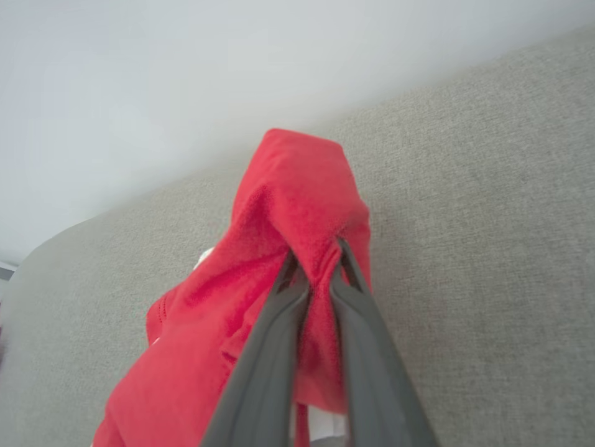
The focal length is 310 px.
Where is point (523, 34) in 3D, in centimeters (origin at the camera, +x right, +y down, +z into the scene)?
(21.8, -18.2, 27.8)

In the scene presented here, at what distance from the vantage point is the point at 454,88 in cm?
21.0

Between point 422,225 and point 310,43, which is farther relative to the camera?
point 310,43

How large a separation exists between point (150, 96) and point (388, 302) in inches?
15.43

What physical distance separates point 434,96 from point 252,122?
263 mm

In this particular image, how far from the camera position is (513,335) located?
132 mm

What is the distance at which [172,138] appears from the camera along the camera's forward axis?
1.518 ft

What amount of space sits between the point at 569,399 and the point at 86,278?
1.382ft

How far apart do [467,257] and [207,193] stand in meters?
0.23

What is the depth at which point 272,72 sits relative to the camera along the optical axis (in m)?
0.35

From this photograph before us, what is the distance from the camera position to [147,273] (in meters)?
0.29

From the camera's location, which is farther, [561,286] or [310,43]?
[310,43]

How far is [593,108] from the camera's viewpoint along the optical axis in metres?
0.16

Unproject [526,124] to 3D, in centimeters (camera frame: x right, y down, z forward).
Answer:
(13.4, -5.8, 17.1)

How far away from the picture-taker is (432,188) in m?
0.18

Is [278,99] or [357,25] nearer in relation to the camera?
[357,25]

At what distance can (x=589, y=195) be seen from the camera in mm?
140
